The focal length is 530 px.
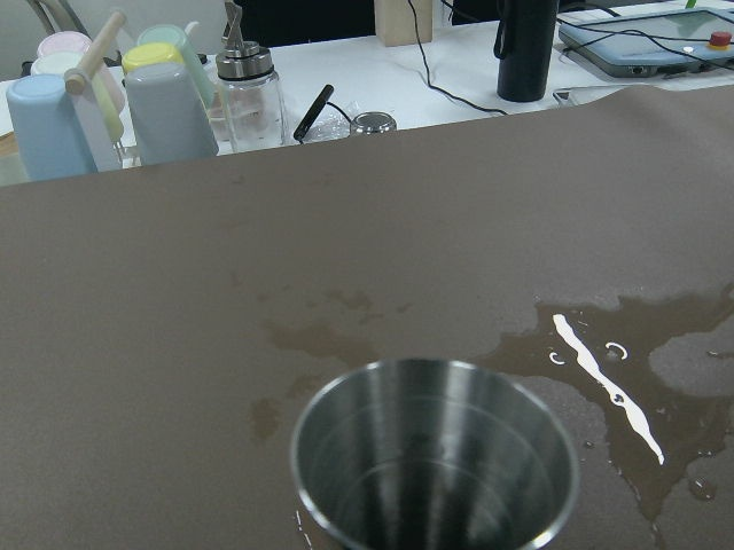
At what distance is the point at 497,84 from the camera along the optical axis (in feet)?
2.764

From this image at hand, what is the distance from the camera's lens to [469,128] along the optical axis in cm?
47.8

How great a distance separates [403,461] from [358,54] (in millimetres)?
933

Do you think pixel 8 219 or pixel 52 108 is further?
pixel 52 108

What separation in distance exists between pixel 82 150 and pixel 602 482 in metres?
0.480

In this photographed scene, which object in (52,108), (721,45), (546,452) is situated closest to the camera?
(546,452)

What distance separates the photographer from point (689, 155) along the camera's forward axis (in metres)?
0.420

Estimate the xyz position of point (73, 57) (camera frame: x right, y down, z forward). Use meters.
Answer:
(-0.288, -0.217, 0.522)

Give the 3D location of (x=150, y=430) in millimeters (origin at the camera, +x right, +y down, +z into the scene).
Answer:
(-101, 71, 250)

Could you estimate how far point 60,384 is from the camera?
274mm

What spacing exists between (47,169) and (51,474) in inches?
13.53

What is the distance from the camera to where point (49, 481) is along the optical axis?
231mm

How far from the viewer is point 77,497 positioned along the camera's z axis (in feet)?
0.738

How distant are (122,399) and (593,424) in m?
0.224

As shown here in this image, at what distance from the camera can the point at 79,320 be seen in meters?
0.311

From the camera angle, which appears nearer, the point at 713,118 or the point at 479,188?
the point at 479,188

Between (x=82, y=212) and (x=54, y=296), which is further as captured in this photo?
(x=82, y=212)

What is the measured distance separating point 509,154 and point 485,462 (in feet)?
1.009

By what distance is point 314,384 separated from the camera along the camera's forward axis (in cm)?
26.5

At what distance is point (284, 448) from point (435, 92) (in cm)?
71.2

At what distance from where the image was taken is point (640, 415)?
241 mm

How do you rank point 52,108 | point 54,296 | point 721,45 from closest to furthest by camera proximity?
point 54,296, point 52,108, point 721,45

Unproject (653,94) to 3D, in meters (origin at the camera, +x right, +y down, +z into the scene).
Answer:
(0.267, -0.172, 0.498)
